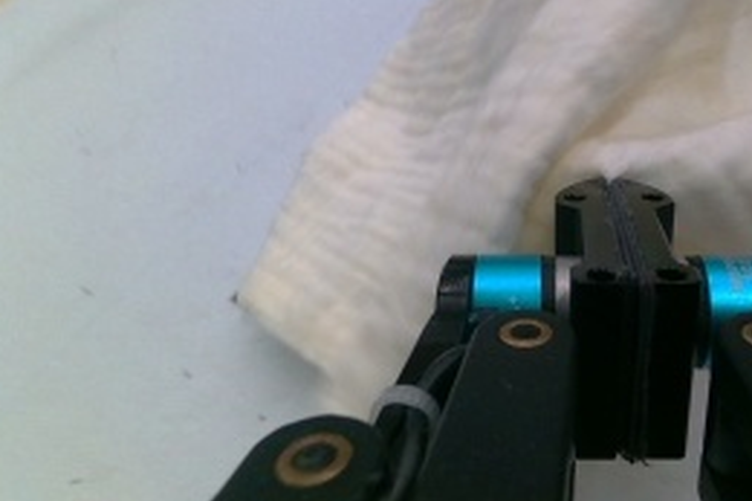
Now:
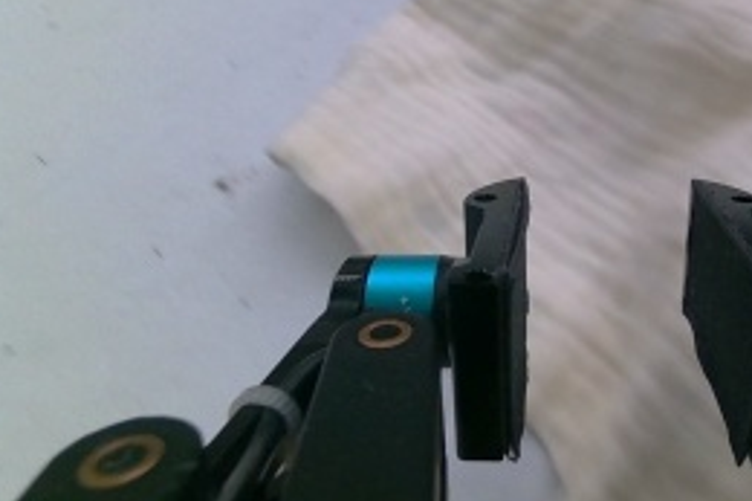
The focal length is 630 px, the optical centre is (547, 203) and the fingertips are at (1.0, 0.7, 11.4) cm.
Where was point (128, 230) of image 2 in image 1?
[162, 354]
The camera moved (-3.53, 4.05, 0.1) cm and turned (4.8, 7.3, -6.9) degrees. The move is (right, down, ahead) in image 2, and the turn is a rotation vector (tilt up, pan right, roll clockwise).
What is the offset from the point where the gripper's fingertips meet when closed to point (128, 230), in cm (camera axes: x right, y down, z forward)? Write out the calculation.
Match in image 1: (162, 354)
Lens distortion: small
Without the rotation = (162, 354) rotated by (-4.8, -7.3, 6.9) degrees = (10, 370)
Disparity in y = 370 - 230 = 140 px
Pixels from centre = 370 - 203 = 167 px
Depth = (focal length * move down - pixels from centre * move ahead) / disparity = (630 * 4.05 - 167 * 0.1) / 140 = (2551.5 - 16.7) / 140 = 2534.8 / 140 = 18.1 cm
Right of the camera: about -12.2 cm
Down from the camera: about 0.8 cm
From the fingertips = (right, down, depth) - fingertips = (-12.2, 0.8, 18.1) - (1.0, 0.7, 11.4) = (-13.2, 0.1, 6.7) cm
Between the fingers? no
